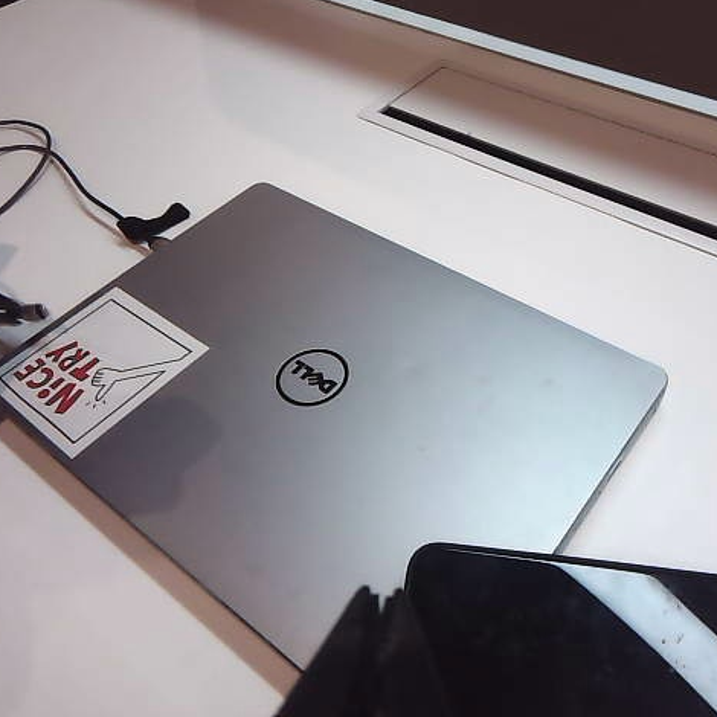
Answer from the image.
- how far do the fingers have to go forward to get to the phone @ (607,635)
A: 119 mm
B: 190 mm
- A: 119 mm
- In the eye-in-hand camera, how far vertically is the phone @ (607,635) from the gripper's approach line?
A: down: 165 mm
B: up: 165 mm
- A: down: 165 mm
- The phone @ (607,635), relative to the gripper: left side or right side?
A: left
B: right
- B: right
